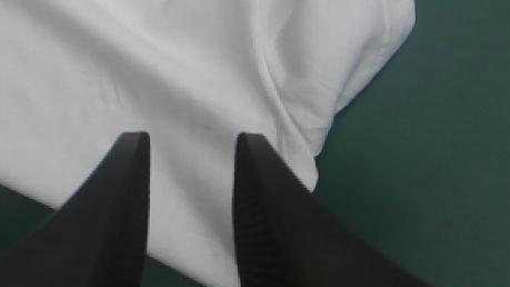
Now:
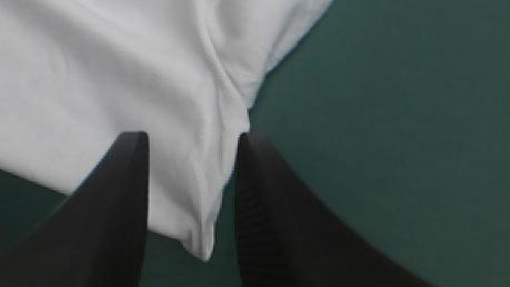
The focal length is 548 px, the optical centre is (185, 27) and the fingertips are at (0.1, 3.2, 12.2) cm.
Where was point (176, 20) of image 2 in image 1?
[232, 53]
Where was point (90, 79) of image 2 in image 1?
[142, 115]
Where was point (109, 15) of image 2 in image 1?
[160, 44]
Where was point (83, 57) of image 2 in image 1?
[135, 90]
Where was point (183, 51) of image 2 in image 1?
[241, 88]
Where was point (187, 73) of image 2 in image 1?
[245, 113]
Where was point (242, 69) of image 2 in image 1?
[307, 112]
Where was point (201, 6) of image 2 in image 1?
[260, 37]
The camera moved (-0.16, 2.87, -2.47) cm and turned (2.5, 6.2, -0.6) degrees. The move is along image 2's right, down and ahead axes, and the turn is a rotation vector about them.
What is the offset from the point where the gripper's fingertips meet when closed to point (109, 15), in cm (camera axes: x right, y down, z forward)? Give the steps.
In image 1: (160, 44)
Lens distortion: small
Corrected for the turn = (160, 44) rotated by (-2.5, -6.2, 0.6) degrees = (100, 68)
Shift in y = 68 − 15 = 53 px
Pixels from centre = 68 − 27 = 41 px
Depth = (focal length × move down − pixels from centre × move ahead) ÷ shift = (548 × 2.87 − 41 × (-2.47)) ÷ 53 = (1572.76 − (-101.27)) ÷ 53 = 1674.03 ÷ 53 = 31.6 cm
Right of the camera = (x − centre x) × depth ÷ focal length = (109 − 185) × 31.6 ÷ 548 = -4.4 cm
Down from the camera = (y − centre y) × depth ÷ focal length = (15 − 27) × 31.6 ÷ 548 = -0.7 cm
Offset = (right, down, depth) − fingertips = (-4.4, -0.7, 31.6) − (0.1, 3.2, 12.2) = (-4.5, -3.9, 19.4) cm
Between the fingers? no
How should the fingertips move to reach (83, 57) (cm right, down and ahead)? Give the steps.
In image 1: (135, 90)
Lens distortion: small
Corrected for the turn = (135, 90) rotated by (-2.5, -6.2, 0.6) degrees = (73, 115)
Shift in y = 115 − 57 = 58 px
Pixels from centre = 115 − 27 = 88 px
Depth = (focal length × move down − pixels from centre × move ahead) ÷ shift = (548 × 2.87 − 88 × (-2.47)) ÷ 58 = (1572.76 − (-217.36)) ÷ 58 = 1790.12 ÷ 58 = 30.9 cm
Right of the camera = (x − centre x) × depth ÷ focal length = (83 − 185) × 30.9 ÷ 548 = -5.8 cm
Down from the camera = (y − centre y) × depth ÷ focal length = (57 − 27) × 30.9 ÷ 548 = 1.7 cm
Offset = (right, down, depth) − fingertips = (-5.8, 1.7, 30.9) − (0.1, 3.2, 12.2) = (-5.9, -1.5, 18.7) cm
Between the fingers? no
